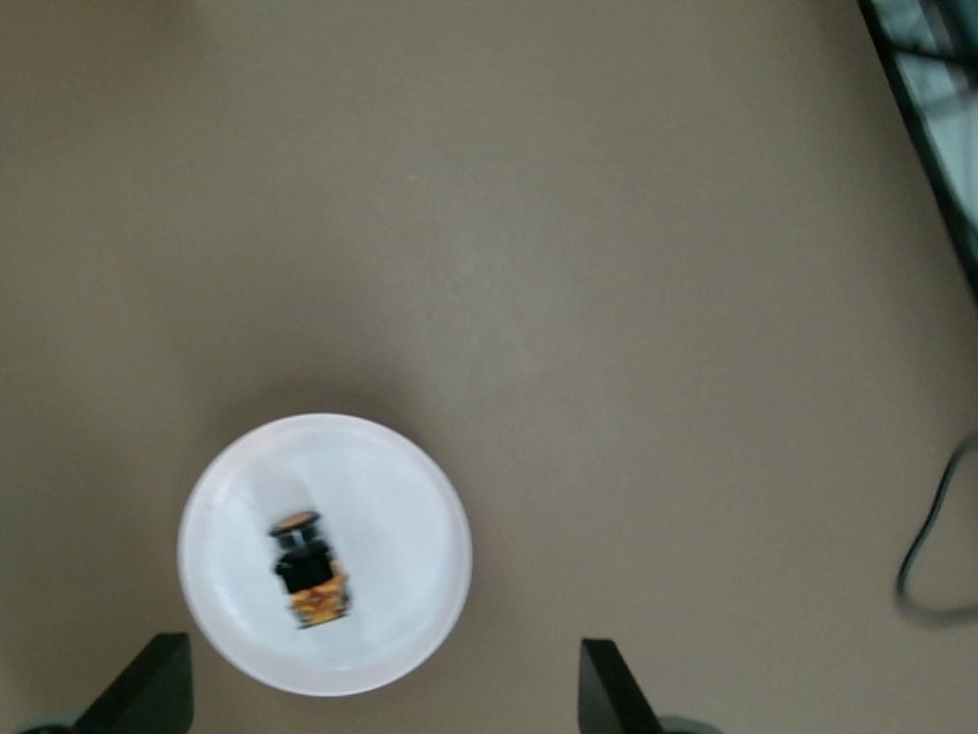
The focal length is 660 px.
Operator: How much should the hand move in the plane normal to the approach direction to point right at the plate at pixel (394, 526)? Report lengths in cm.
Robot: left: 1.3 cm, then down: 4.4 cm
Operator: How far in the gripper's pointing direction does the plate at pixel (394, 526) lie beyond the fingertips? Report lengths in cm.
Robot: 26.5 cm
